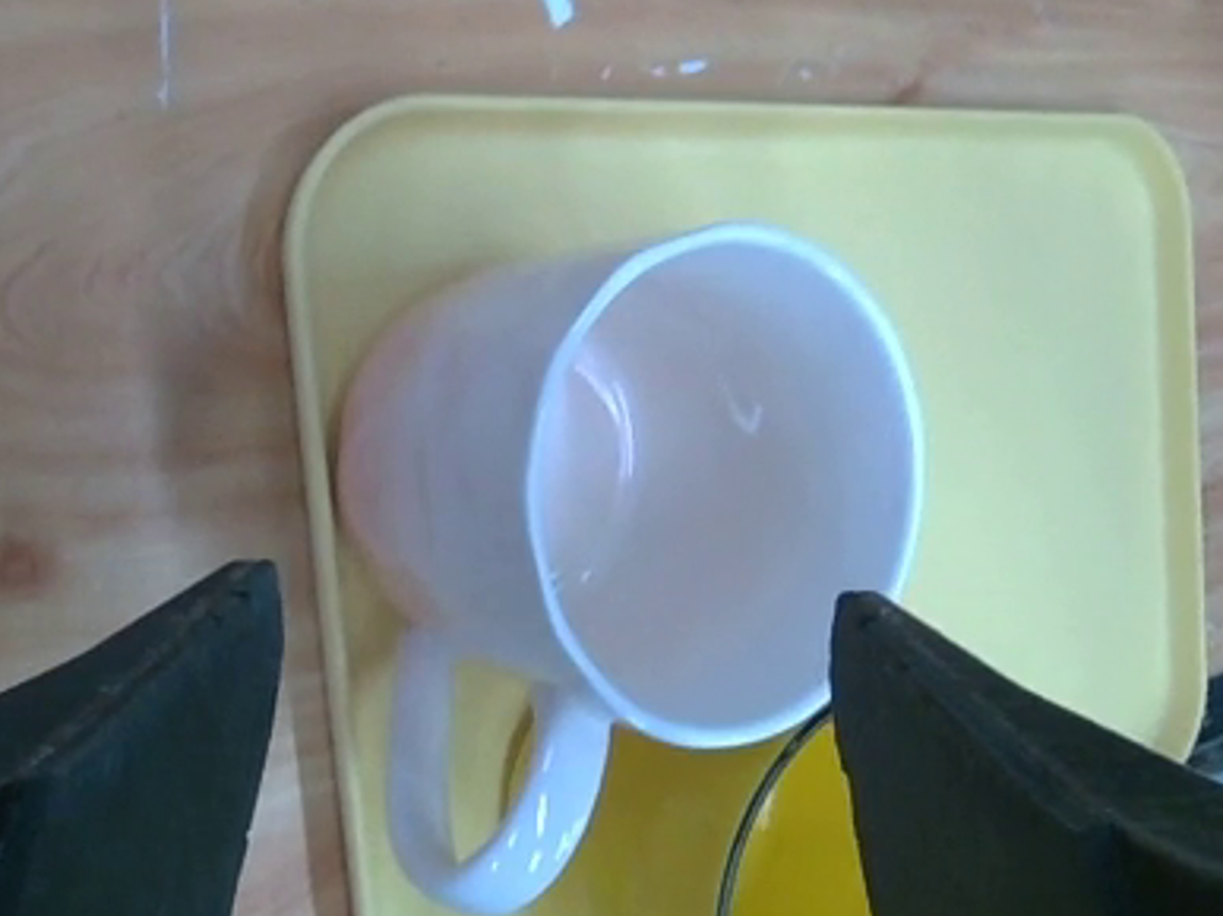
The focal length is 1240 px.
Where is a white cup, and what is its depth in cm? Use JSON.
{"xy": [624, 469], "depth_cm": 29.2}
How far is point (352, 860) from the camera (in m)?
0.262
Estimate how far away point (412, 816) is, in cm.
22.5
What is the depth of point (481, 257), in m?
0.278
